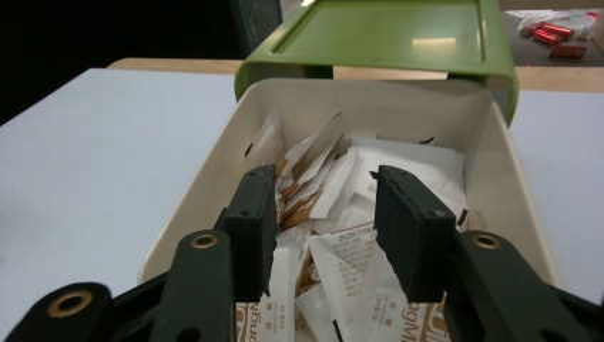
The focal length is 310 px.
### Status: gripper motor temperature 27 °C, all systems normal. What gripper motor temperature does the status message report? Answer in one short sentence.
The gripper motor temperature is 27 °C.

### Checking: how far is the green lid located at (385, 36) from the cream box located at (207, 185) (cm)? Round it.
Roughly 14 centimeters

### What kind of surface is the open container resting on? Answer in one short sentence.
It is resting on a pale, flat tabletop.

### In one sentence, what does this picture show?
A black two-fingered gripper is held over a cream container of paper sachets, with a green plastic object behind it and some red cylindrical items in the background.

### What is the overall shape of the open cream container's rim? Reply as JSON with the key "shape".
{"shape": "rounded rectangle"}

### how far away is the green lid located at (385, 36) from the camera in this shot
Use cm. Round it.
Roughly 19 centimeters

